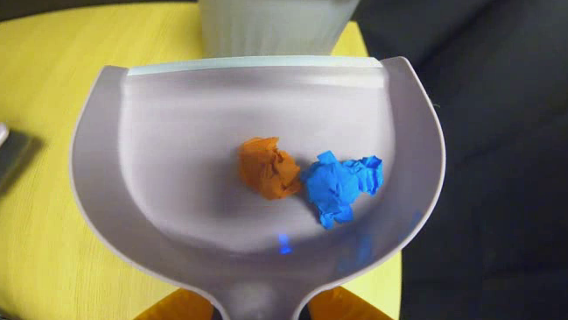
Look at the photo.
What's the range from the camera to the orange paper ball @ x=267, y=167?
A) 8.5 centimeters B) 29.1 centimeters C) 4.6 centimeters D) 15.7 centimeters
D) 15.7 centimeters
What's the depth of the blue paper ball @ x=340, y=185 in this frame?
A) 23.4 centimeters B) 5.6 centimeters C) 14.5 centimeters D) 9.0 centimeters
C) 14.5 centimeters
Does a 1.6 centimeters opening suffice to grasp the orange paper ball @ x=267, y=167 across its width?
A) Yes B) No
B) No
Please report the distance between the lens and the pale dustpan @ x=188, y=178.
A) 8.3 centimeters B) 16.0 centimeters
B) 16.0 centimeters
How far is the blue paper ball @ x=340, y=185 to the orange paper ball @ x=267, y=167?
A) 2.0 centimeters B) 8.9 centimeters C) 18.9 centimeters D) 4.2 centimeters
D) 4.2 centimeters
